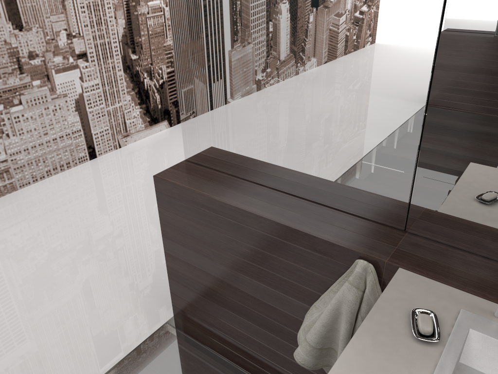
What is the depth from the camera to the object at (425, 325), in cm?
104.8
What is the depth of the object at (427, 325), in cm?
105.2
